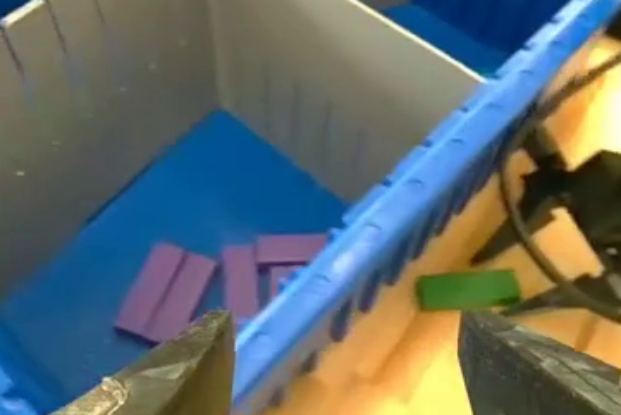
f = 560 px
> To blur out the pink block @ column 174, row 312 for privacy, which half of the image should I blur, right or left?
left
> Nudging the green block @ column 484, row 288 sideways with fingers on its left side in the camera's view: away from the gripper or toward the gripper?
away from the gripper
